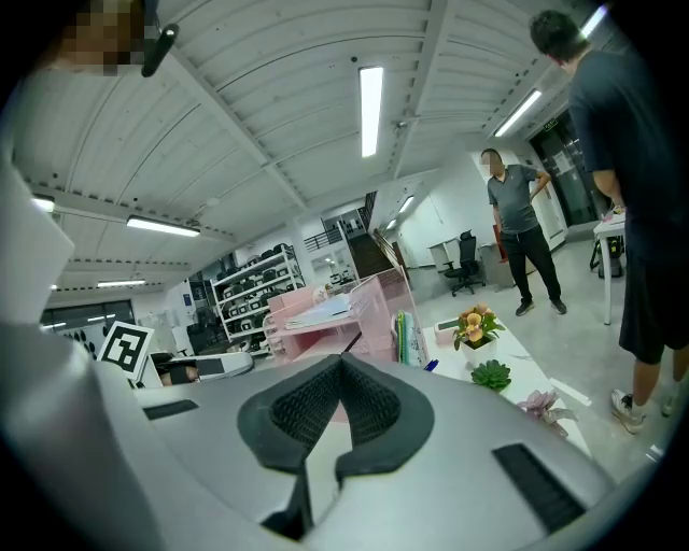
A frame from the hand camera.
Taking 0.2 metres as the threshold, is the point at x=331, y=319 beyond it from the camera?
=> Yes.
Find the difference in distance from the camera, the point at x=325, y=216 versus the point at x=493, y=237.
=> 2.30 metres.
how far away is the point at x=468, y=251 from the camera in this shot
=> 2.61 metres.
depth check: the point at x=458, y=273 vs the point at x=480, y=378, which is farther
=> The point at x=458, y=273.
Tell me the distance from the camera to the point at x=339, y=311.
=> 0.33 metres.
